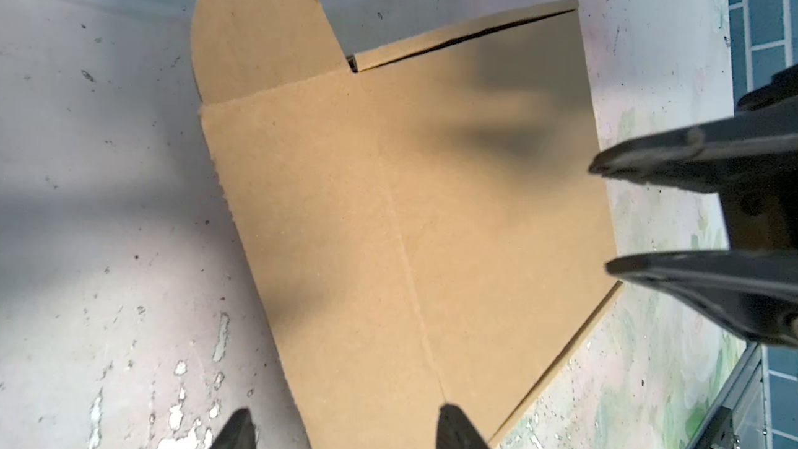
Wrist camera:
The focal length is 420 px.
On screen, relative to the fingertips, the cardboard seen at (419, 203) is higher.
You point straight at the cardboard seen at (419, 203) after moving 26mm right and 12mm up.
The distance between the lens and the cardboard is 150mm.
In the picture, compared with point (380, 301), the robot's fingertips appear lower.
